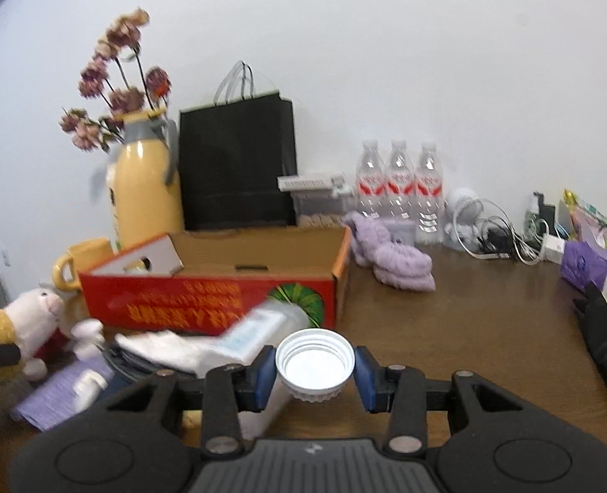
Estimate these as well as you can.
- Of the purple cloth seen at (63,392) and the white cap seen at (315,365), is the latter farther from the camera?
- No.
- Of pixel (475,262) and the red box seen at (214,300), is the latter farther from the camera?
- No.
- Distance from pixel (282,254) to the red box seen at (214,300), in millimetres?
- 223 millimetres.
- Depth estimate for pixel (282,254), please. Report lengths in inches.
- 19.6 inches.
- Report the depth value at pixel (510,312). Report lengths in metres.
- 0.315 metres.
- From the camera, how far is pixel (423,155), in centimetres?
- 61.2 centimetres.
